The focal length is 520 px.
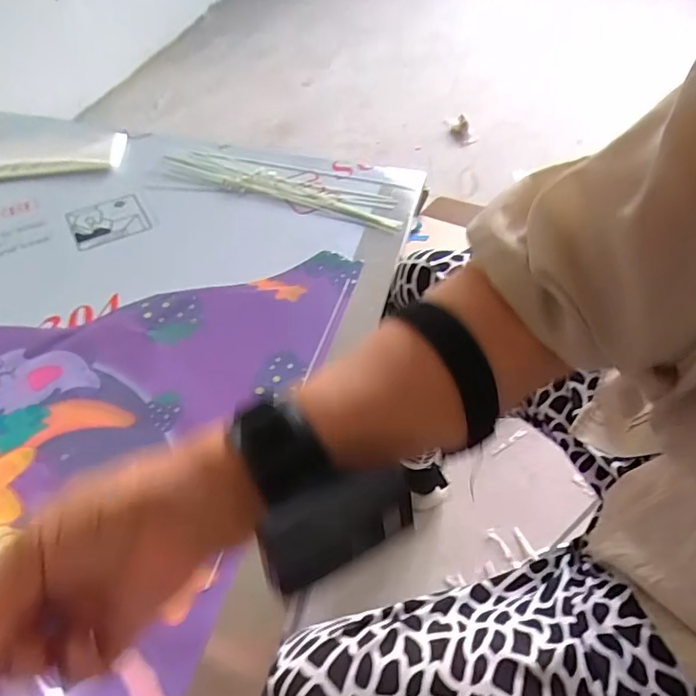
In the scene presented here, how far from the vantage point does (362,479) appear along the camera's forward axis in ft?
0.779

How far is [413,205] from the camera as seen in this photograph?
69.6 centimetres

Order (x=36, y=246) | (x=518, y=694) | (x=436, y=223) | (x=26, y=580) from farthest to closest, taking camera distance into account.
(x=436, y=223) → (x=36, y=246) → (x=518, y=694) → (x=26, y=580)

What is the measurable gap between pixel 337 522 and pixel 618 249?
0.170m

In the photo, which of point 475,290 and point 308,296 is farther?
point 308,296

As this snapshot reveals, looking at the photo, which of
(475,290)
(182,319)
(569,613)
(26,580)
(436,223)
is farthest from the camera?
(436,223)

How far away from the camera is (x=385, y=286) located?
618mm

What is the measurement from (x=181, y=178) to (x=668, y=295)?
27.28 inches

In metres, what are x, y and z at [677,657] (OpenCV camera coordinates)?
(0.191, 0.179, 0.300)

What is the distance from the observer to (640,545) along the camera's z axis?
13.53 inches

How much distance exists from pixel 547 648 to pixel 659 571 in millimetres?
85

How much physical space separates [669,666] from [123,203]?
752 millimetres

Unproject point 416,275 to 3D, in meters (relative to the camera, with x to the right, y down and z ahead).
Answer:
(0.077, -0.081, 0.580)

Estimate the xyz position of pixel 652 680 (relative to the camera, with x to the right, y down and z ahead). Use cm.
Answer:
(17.5, 19.2, 29.8)

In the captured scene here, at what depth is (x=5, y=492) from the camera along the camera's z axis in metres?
0.445

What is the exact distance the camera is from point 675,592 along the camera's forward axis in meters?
0.310

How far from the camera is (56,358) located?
1.767 feet

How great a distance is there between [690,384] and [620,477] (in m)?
0.155

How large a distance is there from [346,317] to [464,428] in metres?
0.332

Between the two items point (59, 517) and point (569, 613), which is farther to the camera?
point (569, 613)

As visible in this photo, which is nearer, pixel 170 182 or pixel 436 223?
pixel 170 182

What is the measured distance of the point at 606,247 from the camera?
0.743 feet

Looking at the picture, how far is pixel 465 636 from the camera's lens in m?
0.342
